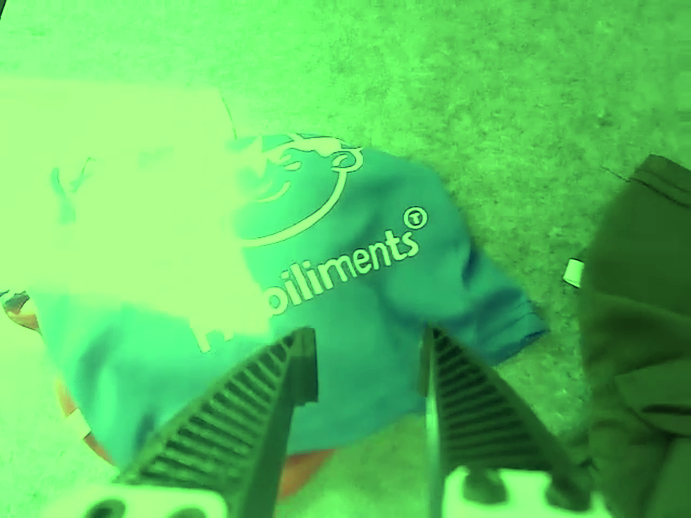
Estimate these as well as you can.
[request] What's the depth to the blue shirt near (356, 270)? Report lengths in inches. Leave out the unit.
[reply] 10.3
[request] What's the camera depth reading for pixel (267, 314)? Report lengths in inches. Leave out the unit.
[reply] 9.6
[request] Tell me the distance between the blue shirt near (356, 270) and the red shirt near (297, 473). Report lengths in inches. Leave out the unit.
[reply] 4.9
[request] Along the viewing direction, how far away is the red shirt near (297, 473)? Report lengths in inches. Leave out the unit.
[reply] 11.1
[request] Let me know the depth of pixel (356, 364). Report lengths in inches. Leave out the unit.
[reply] 9.8
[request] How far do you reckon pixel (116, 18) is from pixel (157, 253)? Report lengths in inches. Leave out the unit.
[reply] 10.1
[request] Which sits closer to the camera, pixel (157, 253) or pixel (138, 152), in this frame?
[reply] pixel (157, 253)
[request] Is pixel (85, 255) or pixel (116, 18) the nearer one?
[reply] pixel (85, 255)
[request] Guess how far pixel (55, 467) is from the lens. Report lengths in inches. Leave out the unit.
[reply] 13.2
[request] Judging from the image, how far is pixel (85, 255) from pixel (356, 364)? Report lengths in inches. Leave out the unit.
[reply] 6.2
